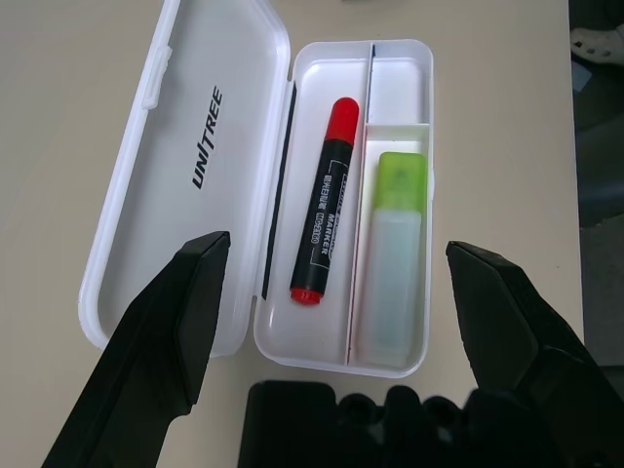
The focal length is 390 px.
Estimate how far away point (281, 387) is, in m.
0.067
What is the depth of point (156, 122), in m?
0.159
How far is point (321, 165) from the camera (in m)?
0.220
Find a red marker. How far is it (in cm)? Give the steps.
Pixel: (308, 282)
Edge pixels: (311, 198), (341, 204)
Span in pixels = √((341 - 311)² + (204 - 198)²) = 31 px
True span ≈ 1.7 cm
Distance from the camera = focal length · true span / span in pixels = 390 · 1.7 / 31 = 21.4 cm
